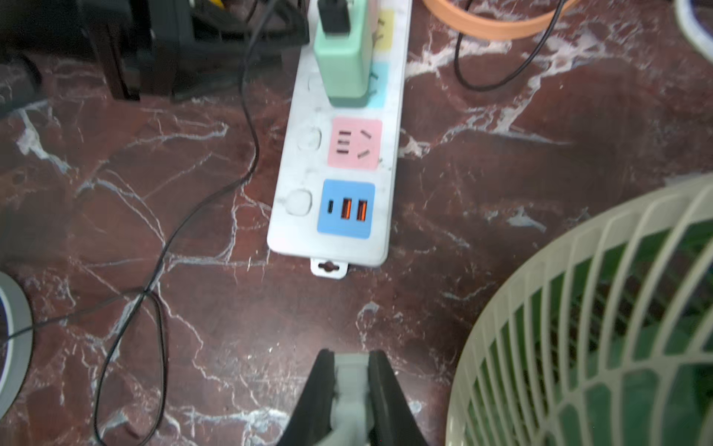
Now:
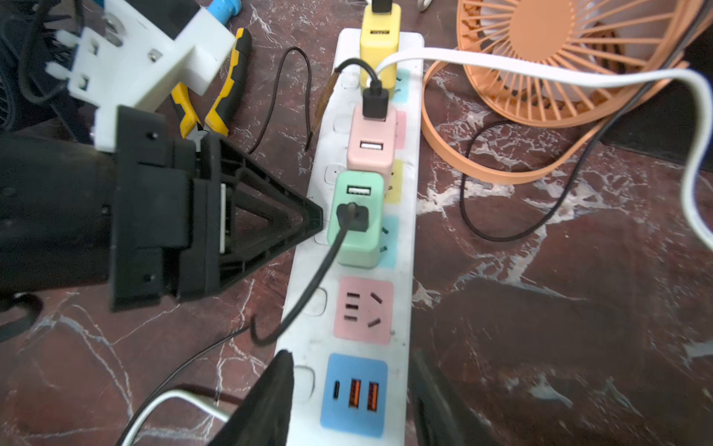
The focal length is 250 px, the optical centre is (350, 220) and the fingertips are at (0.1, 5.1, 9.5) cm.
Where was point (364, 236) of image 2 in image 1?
[347, 45]
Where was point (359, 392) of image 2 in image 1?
[350, 208]
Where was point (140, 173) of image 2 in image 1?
out of view
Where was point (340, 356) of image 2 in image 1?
[333, 181]
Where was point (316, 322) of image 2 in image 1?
[312, 155]
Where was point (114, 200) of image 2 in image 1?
out of view
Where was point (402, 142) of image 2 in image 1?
out of view
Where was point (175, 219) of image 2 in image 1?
out of view
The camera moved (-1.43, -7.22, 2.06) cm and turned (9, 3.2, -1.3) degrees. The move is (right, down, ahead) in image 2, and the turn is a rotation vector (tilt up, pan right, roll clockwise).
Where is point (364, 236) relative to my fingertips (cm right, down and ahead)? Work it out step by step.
Same point in image 1: (347, 45)
Lens distortion: small, but non-square pixels can throw off triangulation
Estimated depth ≈ 12.1 cm
Right of the camera = (x - centre x) · depth / focal length = (364 - 350) · 12.1 / 250 = 0.7 cm
Down from the camera = (y - centre y) · depth / focal length = (236 - 220) · 12.1 / 250 = 0.8 cm
Offset = (right, down, depth) - fingertips = (0.7, 0.8, 12.1) - (0.1, 5.1, 9.5) = (0.6, -4.3, 2.6) cm
Between the fingers? no
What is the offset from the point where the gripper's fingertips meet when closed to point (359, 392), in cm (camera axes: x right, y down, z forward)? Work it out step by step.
Same point in image 1: (350, 208)
Lens distortion: small, but non-square pixels can throw off triangulation
Estimated depth ≈ 14.0 cm
Right of the camera ≈ 0.5 cm
Down from the camera ≈ 9.0 cm
Offset = (right, down, depth) - fingertips = (0.5, 9.0, 14.0) - (0.1, 5.1, 9.5) = (0.4, 3.9, 4.5) cm
Between the fingers? no
